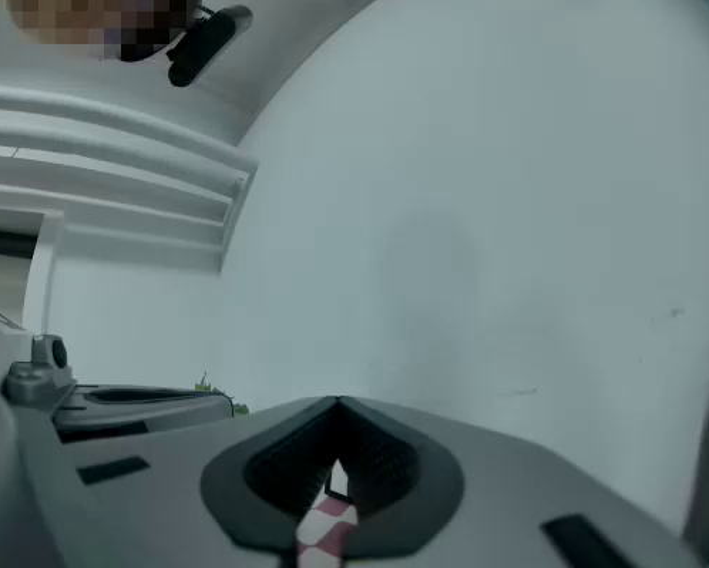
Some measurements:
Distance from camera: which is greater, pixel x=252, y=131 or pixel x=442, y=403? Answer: pixel x=252, y=131
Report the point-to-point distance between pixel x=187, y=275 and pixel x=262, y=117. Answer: 103cm
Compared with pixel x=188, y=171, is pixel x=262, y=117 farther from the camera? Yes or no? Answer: yes
